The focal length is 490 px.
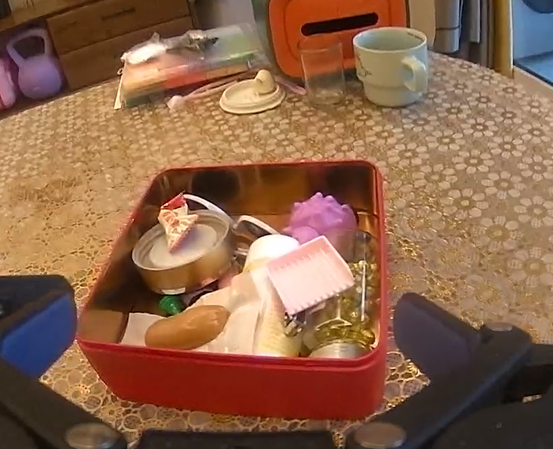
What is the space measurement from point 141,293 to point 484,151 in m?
0.352

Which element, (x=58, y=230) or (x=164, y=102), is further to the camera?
(x=164, y=102)

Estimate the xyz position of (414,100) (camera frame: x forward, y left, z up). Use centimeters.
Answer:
(54.7, -16.4, 14.3)

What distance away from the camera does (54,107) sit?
2.390ft

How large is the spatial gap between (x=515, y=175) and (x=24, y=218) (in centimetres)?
51.2

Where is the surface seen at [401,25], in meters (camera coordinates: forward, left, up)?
(0.580, -0.165, 0.251)

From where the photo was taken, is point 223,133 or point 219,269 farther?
point 223,133

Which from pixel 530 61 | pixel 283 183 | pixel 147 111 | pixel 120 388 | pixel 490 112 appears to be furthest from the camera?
pixel 530 61

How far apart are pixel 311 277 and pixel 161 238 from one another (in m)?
0.141

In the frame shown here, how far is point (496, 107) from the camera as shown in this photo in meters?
0.524

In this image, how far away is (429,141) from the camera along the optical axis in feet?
1.612

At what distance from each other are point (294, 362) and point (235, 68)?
50.7 centimetres

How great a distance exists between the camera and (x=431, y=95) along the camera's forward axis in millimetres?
564

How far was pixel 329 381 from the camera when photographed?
9.78 inches

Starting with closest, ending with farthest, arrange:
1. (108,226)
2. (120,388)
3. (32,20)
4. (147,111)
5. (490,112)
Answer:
(120,388) → (108,226) → (490,112) → (147,111) → (32,20)

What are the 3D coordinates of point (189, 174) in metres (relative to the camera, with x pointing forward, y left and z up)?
(0.399, 0.072, 0.041)

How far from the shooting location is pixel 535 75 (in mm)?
1659

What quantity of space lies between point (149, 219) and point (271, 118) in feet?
0.830

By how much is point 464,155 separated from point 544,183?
8.8 cm

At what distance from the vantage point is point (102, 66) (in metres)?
1.622

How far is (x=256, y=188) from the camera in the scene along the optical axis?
400 mm

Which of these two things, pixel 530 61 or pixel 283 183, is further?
pixel 530 61

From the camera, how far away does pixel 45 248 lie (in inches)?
17.53
